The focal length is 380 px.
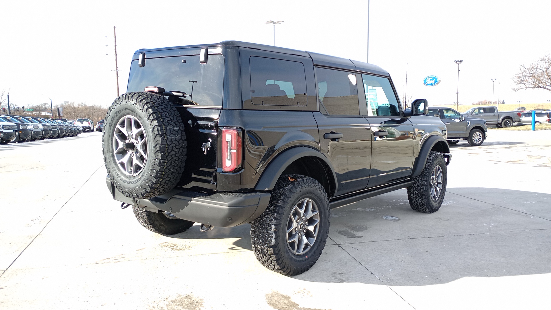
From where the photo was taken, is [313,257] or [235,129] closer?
[235,129]

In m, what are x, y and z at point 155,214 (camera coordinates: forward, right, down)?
(4.33, -1.35, 0.67)

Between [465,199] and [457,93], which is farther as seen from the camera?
[457,93]

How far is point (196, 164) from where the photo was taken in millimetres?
3186

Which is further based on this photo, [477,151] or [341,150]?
[477,151]

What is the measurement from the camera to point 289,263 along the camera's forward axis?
3.33 meters

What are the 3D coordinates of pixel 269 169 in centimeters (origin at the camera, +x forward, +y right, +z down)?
(321, -5, 12)

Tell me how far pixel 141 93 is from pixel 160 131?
1.43 ft

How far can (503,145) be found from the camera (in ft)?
54.0

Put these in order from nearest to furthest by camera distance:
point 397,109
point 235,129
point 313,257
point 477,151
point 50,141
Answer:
point 235,129, point 313,257, point 397,109, point 477,151, point 50,141

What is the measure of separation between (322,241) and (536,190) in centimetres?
557

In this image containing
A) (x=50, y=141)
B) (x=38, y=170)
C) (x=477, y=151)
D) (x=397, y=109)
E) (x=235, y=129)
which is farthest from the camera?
(x=50, y=141)

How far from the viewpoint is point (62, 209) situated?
5.86 m

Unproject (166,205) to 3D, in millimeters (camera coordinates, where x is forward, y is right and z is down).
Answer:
(3273, -931, 427)

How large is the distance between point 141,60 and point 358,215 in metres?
3.52

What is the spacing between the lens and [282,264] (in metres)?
3.29

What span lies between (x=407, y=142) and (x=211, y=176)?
2.97 meters

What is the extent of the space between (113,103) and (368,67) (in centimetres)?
300

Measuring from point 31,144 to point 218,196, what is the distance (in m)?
22.7

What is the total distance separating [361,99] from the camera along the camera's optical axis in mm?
4500

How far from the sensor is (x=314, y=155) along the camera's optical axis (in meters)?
3.54

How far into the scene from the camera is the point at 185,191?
3266mm

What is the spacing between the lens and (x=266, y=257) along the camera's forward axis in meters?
3.28
